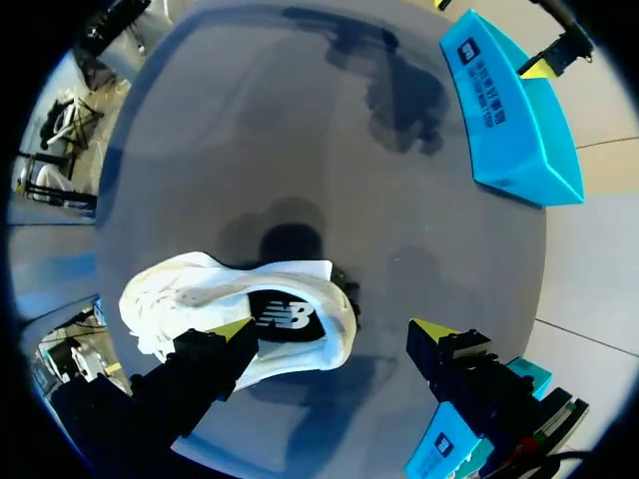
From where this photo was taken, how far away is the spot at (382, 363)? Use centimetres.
26.4 cm
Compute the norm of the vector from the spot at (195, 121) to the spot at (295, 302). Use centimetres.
27.2 cm
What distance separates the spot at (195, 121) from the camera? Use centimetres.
20.3 cm
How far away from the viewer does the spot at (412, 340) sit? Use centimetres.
9.8 cm
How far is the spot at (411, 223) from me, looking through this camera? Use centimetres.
25.8 cm
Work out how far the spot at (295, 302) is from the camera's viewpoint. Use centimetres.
19.9 cm
